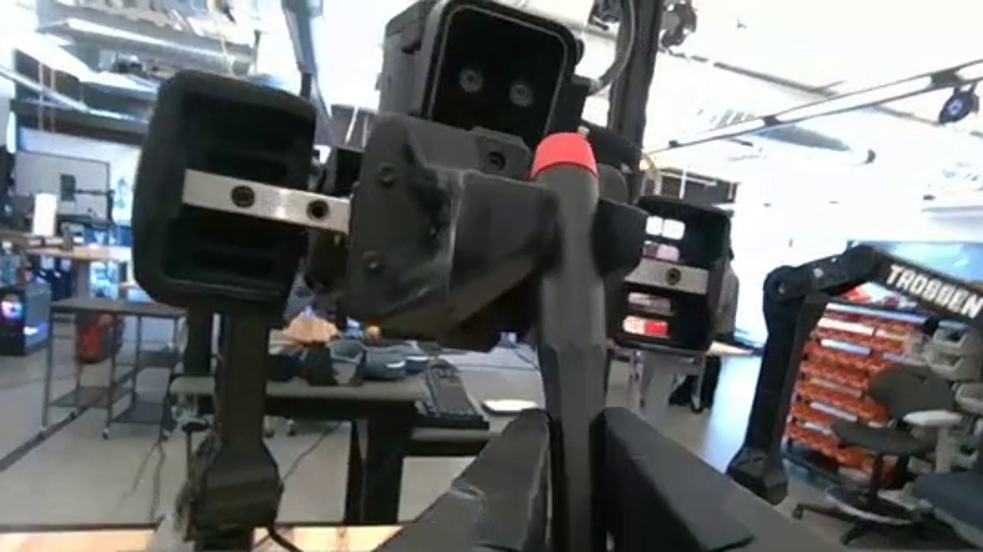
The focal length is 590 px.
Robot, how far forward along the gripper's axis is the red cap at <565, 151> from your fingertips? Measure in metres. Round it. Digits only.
0.03
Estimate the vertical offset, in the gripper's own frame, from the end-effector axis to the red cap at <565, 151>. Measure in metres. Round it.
0.05 up
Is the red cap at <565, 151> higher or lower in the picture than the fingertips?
higher
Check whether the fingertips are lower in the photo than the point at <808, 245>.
yes
